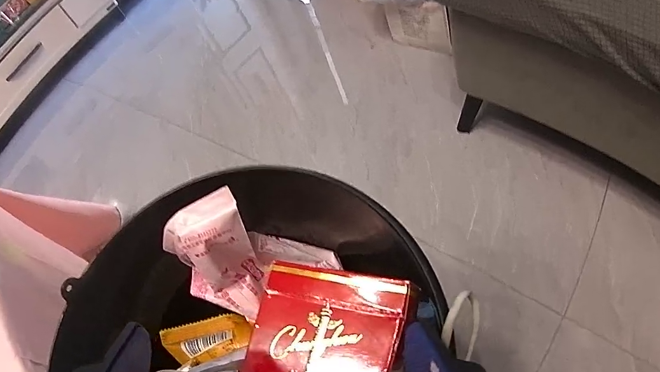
**Which way should the gripper drift, left or right, to steer clear of the pink wrapper at (207,236)?**
right

**Pushing it away from the image centre, which direction does the pink wrapper at (207,236) go: left or right?**
left

